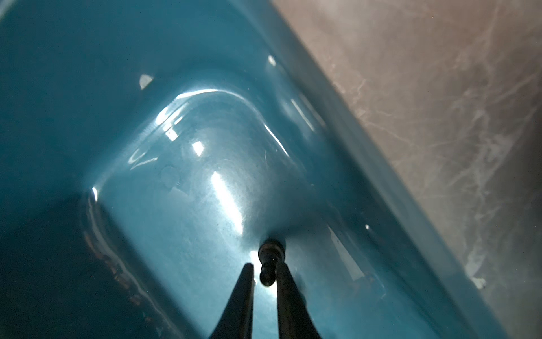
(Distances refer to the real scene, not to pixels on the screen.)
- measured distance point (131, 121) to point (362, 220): 14 cm
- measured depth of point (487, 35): 9 cm
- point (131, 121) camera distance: 10 cm
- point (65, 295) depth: 10 cm
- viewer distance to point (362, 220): 11 cm
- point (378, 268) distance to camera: 11 cm
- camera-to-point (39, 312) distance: 9 cm
